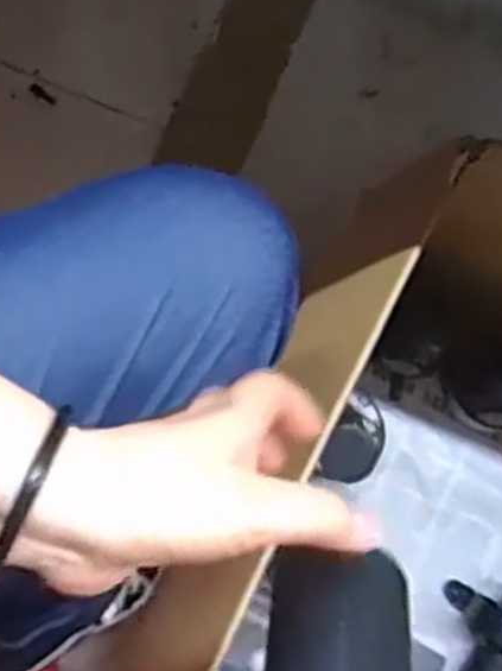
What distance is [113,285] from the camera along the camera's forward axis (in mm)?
426

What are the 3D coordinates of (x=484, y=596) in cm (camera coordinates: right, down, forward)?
(23.8, 26.3, 100.0)

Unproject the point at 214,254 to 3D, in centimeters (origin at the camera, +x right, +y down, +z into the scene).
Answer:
(-2.0, -4.3, 44.9)

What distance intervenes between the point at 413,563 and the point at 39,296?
2.317 feet

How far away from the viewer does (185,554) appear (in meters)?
0.30

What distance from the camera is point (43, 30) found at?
110.2 centimetres

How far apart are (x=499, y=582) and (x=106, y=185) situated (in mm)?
738

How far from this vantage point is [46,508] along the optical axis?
0.919ft

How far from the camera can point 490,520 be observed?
1049mm

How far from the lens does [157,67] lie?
3.685ft

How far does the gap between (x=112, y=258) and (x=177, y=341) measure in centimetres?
5.4

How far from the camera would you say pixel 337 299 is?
712mm

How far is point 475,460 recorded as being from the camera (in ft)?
3.45

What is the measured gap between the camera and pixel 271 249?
1.548 ft

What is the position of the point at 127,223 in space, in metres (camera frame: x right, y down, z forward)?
(-0.063, -0.058, 0.438)

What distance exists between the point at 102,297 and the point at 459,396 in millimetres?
653
